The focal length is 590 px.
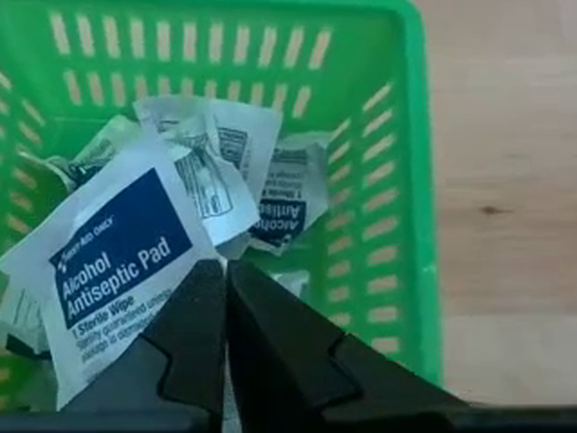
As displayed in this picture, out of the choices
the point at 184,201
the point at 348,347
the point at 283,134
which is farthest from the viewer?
the point at 283,134

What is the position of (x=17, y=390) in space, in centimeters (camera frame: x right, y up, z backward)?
(-7.7, -5.0, -15.9)

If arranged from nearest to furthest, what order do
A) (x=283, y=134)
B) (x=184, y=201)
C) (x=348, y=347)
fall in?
(x=348, y=347) → (x=184, y=201) → (x=283, y=134)

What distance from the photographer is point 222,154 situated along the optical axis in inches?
6.41

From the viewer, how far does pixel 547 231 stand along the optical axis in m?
0.21

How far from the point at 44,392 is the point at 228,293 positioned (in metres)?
0.10

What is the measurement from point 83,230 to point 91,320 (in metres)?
0.02

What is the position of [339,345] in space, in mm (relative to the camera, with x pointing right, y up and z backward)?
(6, -16, -76)

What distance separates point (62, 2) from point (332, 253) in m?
0.10

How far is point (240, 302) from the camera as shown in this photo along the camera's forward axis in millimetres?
89

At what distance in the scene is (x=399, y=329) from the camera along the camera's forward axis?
0.459 ft

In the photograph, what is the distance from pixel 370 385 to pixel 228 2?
0.11 m

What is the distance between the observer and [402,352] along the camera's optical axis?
0.452 feet

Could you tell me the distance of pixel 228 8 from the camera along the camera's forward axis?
0.475ft

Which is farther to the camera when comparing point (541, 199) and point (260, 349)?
point (541, 199)

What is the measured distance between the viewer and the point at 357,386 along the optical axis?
0.07 m

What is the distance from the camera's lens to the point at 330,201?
0.18 m

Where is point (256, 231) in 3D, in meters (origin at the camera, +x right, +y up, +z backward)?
(-0.010, -0.005, -0.181)

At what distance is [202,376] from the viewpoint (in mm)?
66

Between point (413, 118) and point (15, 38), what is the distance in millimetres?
104

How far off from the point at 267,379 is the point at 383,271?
7.4 centimetres

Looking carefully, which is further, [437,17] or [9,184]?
[437,17]

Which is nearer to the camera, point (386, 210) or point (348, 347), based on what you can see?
point (348, 347)
